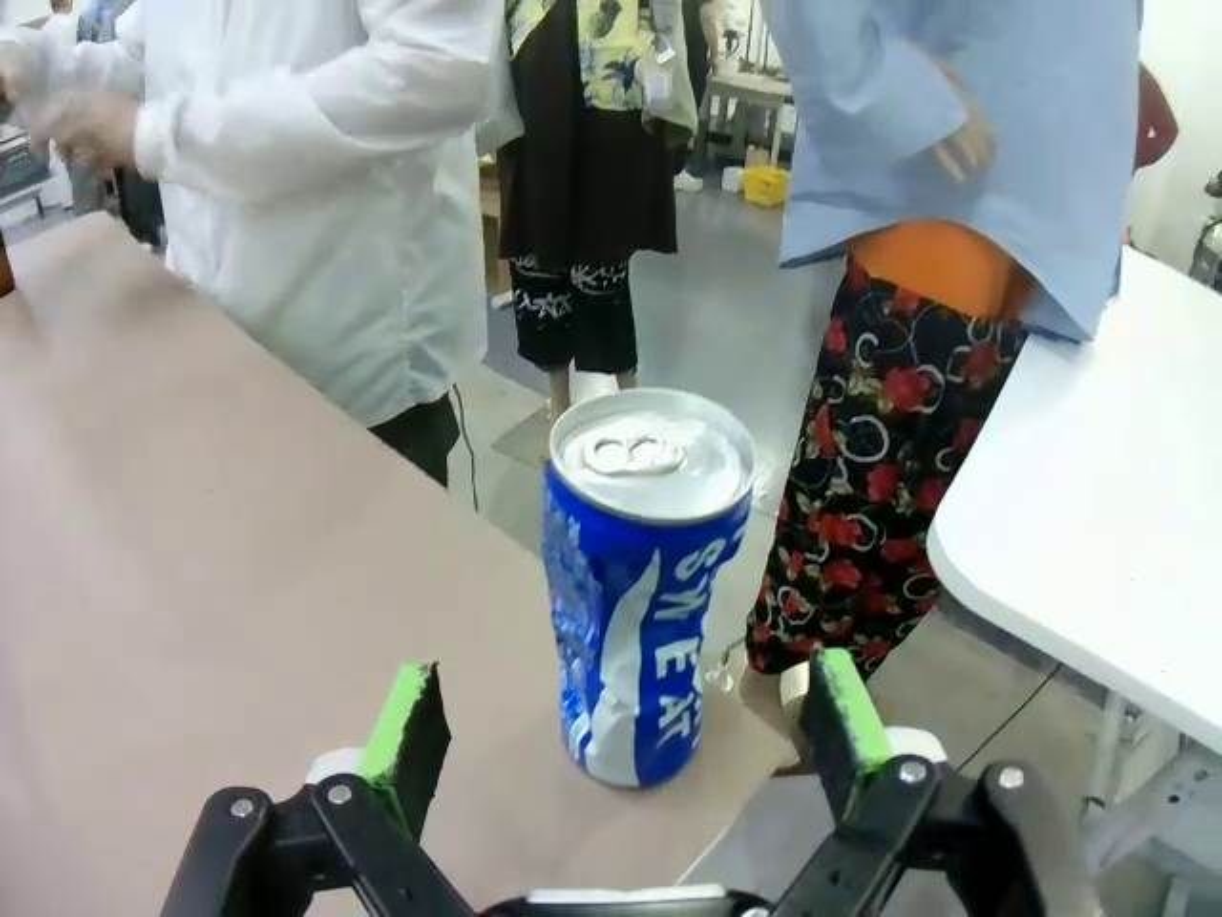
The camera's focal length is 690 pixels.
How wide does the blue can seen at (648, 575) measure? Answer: 1.8 inches
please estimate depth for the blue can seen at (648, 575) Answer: 6.4 inches
